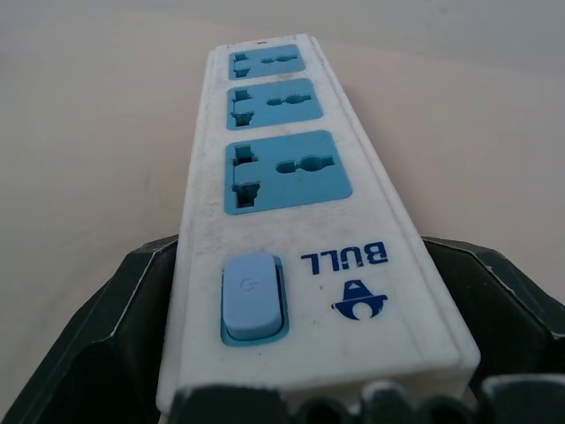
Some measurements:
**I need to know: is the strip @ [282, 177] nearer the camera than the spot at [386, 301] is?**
No.

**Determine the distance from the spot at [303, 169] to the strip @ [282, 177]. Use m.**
The distance is about 0.009m.

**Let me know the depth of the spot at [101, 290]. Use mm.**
About 67mm.

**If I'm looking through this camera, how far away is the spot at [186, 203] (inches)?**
Around 3.5in.

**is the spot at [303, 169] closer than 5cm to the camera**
No.

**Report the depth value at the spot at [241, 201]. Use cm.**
It's roughly 9.1cm from the lens.

